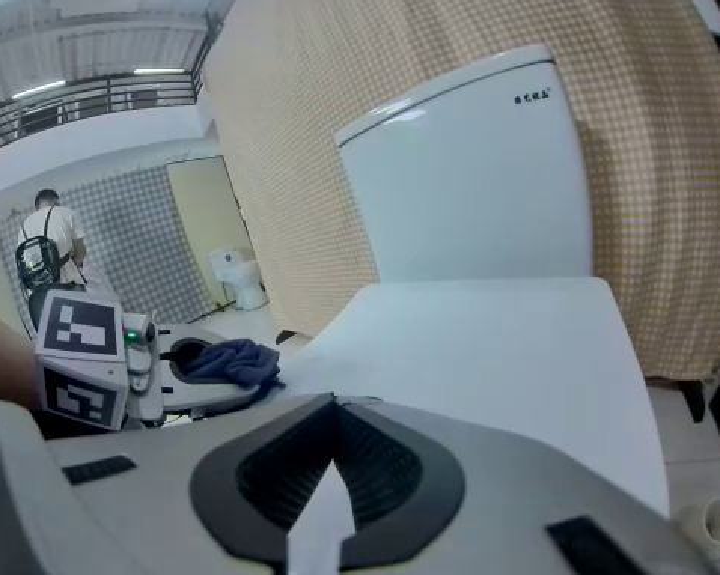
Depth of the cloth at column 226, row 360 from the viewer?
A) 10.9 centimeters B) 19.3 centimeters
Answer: B) 19.3 centimeters
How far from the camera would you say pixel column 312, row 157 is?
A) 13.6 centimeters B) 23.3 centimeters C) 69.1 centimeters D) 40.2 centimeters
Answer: C) 69.1 centimeters
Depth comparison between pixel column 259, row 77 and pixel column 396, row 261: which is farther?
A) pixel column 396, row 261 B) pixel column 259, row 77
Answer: B) pixel column 259, row 77
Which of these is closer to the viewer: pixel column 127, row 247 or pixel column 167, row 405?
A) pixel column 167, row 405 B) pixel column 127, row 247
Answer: A) pixel column 167, row 405
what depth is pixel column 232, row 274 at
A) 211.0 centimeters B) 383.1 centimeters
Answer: A) 211.0 centimeters
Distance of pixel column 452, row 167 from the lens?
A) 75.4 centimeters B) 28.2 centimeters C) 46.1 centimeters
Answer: B) 28.2 centimeters
